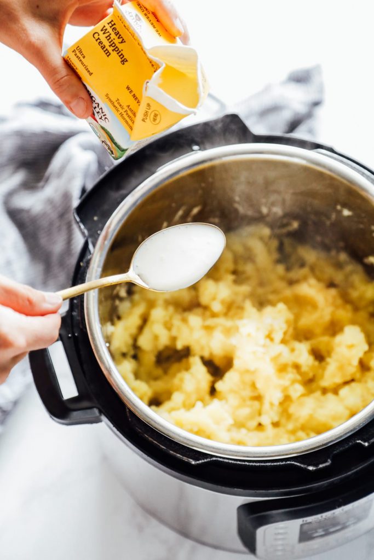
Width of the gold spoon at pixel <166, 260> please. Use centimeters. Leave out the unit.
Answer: 4.2
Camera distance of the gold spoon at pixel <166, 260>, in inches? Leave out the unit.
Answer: 23.8
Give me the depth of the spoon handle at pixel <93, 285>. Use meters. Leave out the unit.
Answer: 0.552
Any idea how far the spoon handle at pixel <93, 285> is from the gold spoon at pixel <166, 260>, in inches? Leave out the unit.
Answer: 2.8
